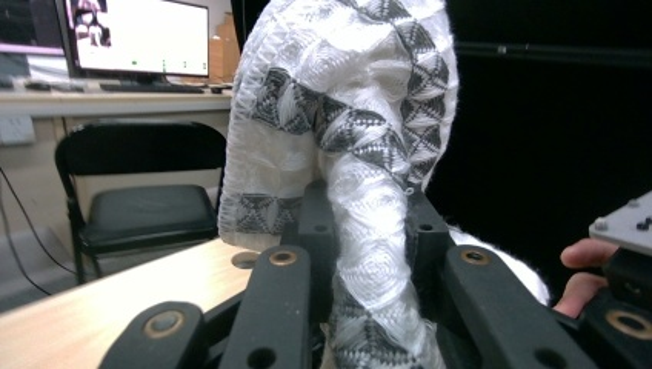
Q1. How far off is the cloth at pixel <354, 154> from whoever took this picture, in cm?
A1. 8 centimeters

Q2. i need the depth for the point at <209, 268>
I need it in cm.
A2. 50 centimeters

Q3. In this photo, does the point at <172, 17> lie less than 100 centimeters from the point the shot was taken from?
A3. No

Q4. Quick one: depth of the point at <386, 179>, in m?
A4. 0.08 meters

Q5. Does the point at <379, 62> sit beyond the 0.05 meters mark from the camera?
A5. Yes

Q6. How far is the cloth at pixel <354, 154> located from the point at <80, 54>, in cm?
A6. 197 centimeters

